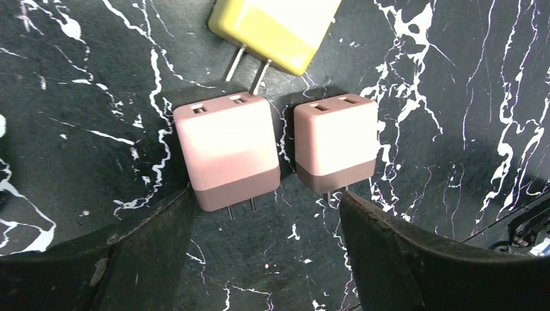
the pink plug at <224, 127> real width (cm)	4.0
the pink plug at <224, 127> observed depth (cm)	11.5
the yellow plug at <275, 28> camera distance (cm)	10.4
